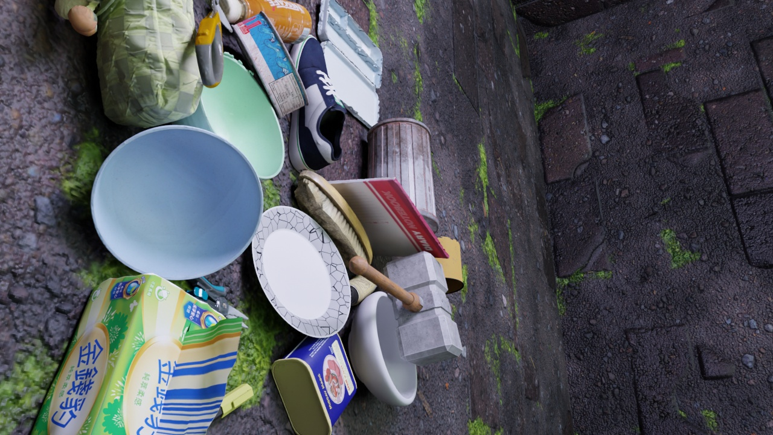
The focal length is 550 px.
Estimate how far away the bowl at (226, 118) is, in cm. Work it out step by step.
Endpoints: (201, 95), (284, 154)
Physical span: about 11.7 cm
Span in pixels = sqrt((284 - 201)^2 + (154 - 95)^2) = 102 px
Depth = focal length * physical span / span in pixels = 550 * 11.7 / 102 = 63.1 cm
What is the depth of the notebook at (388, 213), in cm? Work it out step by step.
Endpoints: (329, 182), (448, 256)
Physical span: about 22.5 cm
Span in pixels = sqrt((448 - 329)^2 + (256 - 182)^2) = 140 px
Depth = focal length * physical span / span in pixels = 550 * 22.5 / 140 = 88.4 cm
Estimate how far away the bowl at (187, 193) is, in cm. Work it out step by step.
Endpoints: (90, 202), (263, 202)
Physical span: about 16.8 cm
Span in pixels = 263 - 90 = 173 px
Depth = focal length * physical span / span in pixels = 550 * 16.8 / 173 = 53.4 cm
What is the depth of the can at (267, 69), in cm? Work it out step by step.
Endpoints: (249, 18), (296, 110)
Physical span: about 13.4 cm
Span in pixels = sqrt((296 - 249)^2 + (110 - 18)^2) = 103 px
Depth = focal length * physical span / span in pixels = 550 * 13.4 / 103 = 71.6 cm
